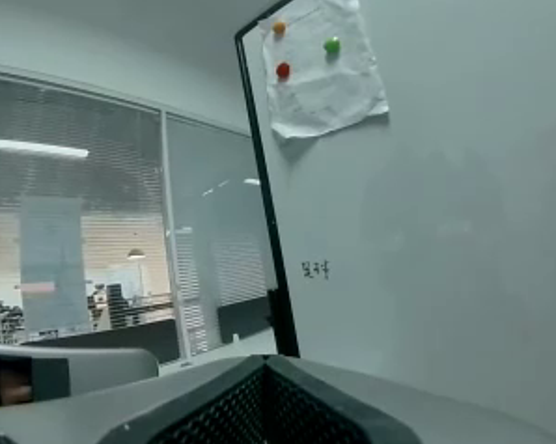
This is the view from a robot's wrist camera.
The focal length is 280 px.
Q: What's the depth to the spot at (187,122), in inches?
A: 73.4 in
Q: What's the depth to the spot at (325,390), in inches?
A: 3.1 in
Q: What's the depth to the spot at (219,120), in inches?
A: 81.7 in
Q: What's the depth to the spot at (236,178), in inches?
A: 82.7 in
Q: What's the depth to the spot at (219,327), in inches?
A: 64.9 in
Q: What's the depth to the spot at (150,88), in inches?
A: 66.2 in
